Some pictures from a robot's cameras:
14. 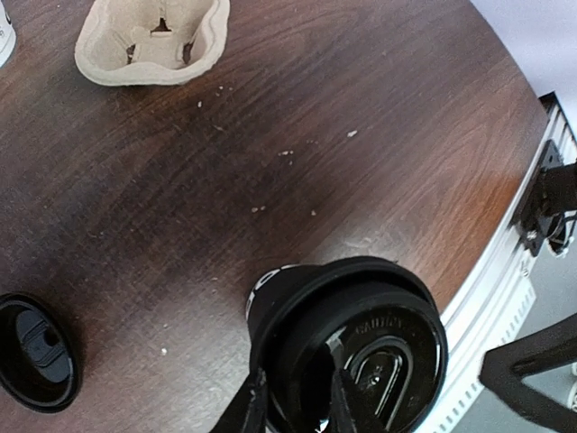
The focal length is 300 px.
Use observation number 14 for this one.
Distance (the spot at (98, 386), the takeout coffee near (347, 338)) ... 198 millimetres
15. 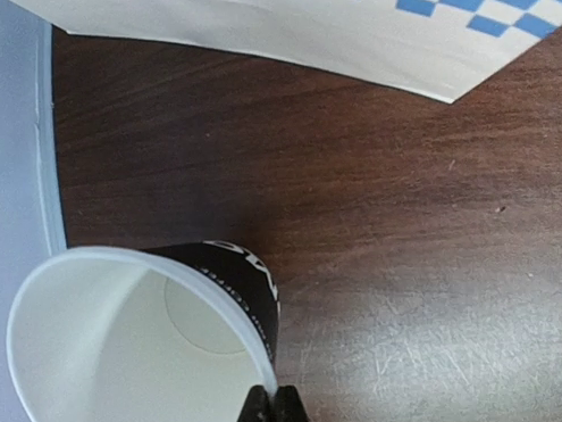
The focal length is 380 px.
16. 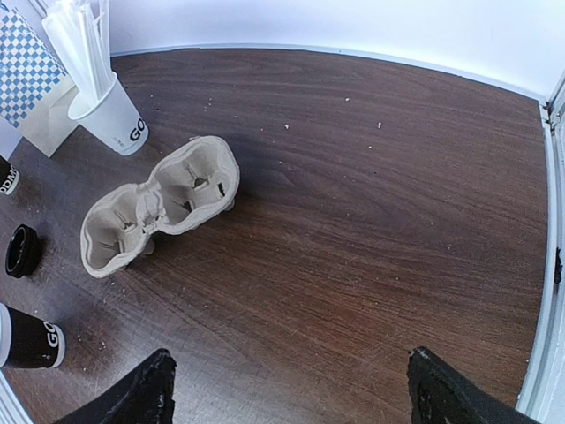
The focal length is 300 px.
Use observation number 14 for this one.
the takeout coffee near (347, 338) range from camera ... 92 millimetres
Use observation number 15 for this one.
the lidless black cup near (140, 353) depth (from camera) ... 149 millimetres
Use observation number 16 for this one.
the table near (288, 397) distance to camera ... 229 millimetres
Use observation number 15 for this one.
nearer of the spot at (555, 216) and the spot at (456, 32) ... The spot at (456, 32)
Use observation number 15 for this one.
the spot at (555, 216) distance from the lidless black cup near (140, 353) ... 242 millimetres
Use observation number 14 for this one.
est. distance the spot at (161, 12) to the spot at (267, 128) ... 133 millimetres
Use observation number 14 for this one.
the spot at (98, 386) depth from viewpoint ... 170 millimetres
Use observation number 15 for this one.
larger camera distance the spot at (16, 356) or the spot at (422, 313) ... The spot at (422, 313)
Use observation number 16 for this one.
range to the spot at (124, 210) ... 332 millimetres
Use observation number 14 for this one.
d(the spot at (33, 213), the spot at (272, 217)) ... 184 millimetres
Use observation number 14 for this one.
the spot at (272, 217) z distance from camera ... 218 millimetres
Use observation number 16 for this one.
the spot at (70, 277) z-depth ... 338 millimetres
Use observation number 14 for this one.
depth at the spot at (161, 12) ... 183 millimetres
